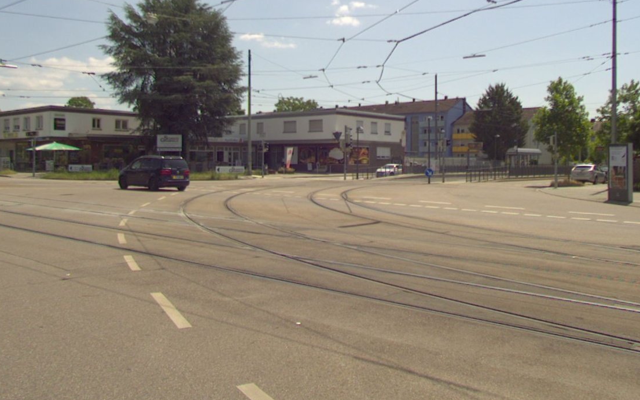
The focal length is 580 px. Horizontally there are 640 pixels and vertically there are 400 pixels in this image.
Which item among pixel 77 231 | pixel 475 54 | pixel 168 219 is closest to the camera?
pixel 77 231

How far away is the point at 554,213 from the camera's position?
1811 cm

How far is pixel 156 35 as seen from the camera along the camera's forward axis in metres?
55.1

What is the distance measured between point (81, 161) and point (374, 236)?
195 feet

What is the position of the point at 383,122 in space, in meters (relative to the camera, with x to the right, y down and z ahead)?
(7.81, -9.34, 70.54)

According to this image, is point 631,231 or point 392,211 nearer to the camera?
point 631,231

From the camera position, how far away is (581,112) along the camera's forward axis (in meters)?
40.1

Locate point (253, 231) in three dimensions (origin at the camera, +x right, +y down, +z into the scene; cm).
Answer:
(-138, 63, 1214)

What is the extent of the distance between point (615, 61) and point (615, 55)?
0.33m

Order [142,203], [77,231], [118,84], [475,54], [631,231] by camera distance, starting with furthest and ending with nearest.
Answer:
[118,84], [475,54], [142,203], [631,231], [77,231]

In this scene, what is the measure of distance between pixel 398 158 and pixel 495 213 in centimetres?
5637

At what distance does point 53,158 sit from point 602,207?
64.2 meters

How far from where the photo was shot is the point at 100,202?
20711 mm

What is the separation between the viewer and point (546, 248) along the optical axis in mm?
10149

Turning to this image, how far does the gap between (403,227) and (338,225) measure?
4.91 feet

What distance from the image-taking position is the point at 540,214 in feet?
58.2

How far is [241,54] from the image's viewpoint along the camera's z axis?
5902cm

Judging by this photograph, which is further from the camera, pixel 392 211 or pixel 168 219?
pixel 392 211

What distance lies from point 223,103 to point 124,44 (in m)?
12.8

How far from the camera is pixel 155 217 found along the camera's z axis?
1506 cm

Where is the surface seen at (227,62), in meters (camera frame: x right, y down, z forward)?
(-9.79, -14.03, 59.79)

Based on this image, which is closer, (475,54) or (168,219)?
(168,219)

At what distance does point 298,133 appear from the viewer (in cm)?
6714
